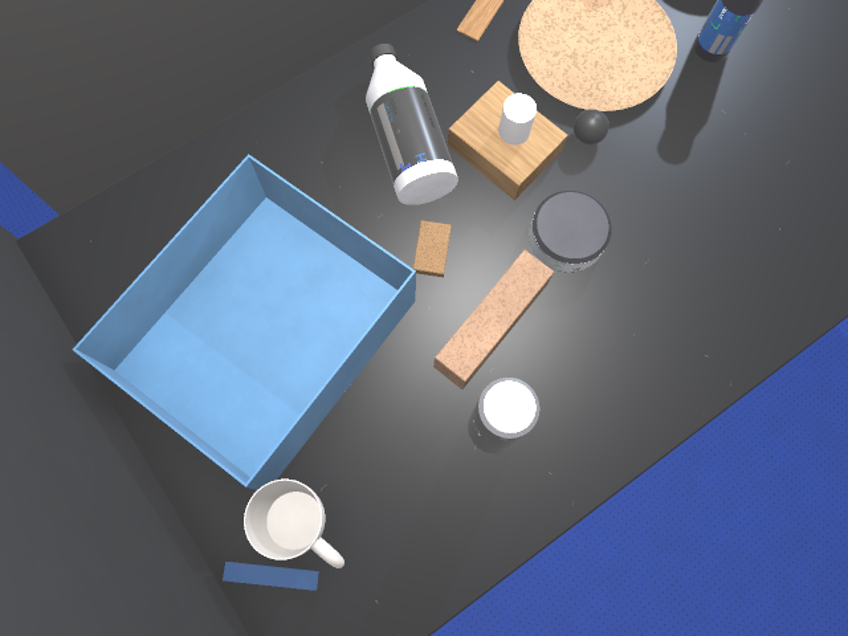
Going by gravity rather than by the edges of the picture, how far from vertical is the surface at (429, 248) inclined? about 90 degrees
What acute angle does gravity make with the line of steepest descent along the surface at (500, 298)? about 90 degrees
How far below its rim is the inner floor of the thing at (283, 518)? about 7 cm
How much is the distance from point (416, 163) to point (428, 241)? about 9 cm
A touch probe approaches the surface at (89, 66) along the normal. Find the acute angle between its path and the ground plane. about 0 degrees
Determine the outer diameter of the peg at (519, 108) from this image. about 4 cm
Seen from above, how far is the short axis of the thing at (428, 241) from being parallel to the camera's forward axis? about 81 degrees
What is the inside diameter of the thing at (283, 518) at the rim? about 7 cm
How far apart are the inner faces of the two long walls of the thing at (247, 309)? about 20 cm
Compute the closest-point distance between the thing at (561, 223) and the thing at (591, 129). about 7 cm
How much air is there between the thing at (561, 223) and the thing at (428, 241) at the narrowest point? about 9 cm
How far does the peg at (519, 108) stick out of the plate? about 5 cm
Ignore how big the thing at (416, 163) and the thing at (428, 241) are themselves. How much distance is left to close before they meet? about 2 cm
